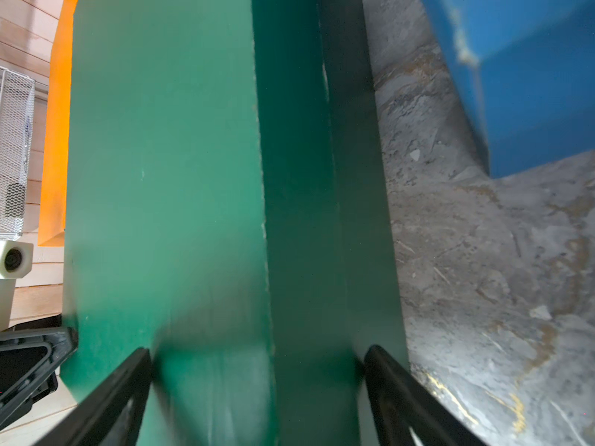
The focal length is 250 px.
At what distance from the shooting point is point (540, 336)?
0.412 ft

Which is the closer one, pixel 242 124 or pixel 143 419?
pixel 242 124

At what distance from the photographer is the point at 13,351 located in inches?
5.50

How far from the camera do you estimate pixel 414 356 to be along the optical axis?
15.1 cm

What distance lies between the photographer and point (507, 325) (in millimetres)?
131

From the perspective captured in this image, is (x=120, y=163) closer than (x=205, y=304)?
No

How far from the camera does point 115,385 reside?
2.49 inches

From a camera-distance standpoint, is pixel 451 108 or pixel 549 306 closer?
pixel 549 306

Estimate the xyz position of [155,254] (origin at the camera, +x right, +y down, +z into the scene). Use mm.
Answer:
(-53, 11, 87)

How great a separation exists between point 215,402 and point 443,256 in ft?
0.428

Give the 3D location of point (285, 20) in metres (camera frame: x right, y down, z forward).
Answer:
(-0.004, -0.052, 0.069)

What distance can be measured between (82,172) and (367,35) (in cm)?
22.1

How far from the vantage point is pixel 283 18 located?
69mm

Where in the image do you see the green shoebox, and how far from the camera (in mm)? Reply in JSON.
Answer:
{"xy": [164, 154], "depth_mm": 85}

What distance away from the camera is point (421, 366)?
5.85 inches

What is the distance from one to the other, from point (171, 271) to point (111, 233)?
2.65 inches

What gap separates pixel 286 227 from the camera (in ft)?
0.205

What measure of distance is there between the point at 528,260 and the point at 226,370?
0.138 m
